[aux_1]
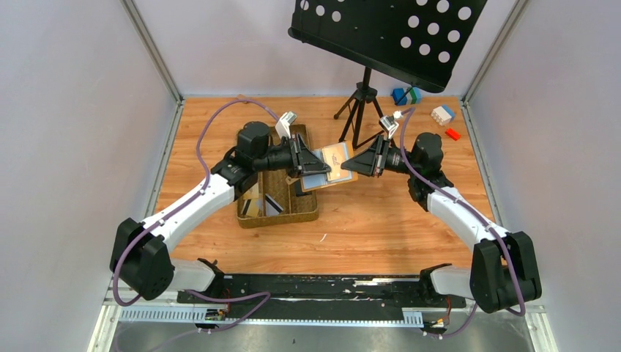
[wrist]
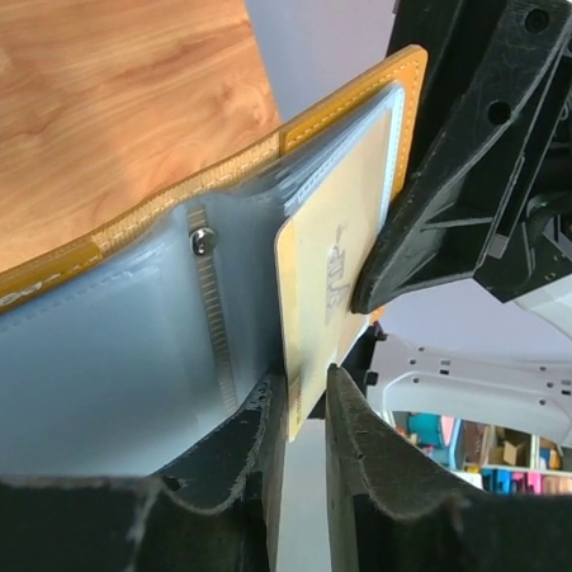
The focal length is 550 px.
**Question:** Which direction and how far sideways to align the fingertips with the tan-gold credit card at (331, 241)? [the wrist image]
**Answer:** 0.6 cm right

